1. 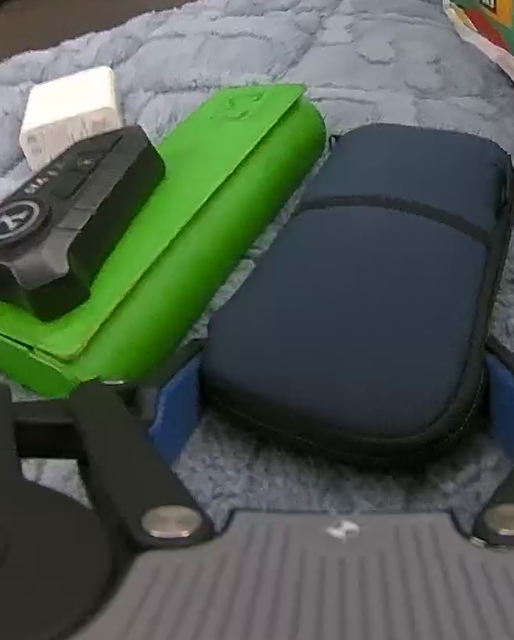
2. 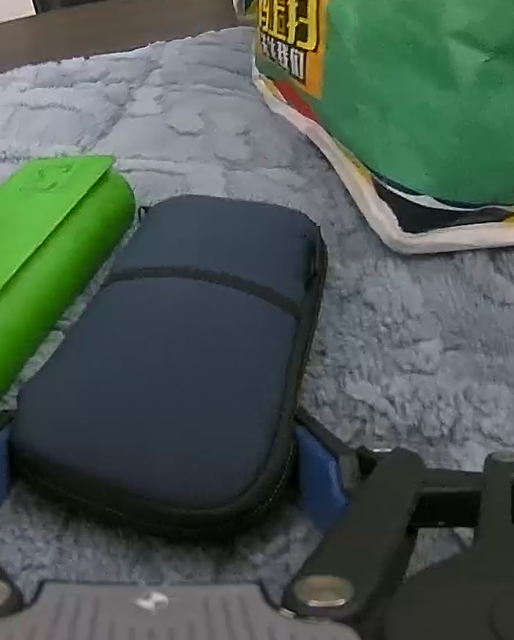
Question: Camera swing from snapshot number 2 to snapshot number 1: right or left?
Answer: left

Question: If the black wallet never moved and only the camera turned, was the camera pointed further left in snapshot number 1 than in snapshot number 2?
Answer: yes

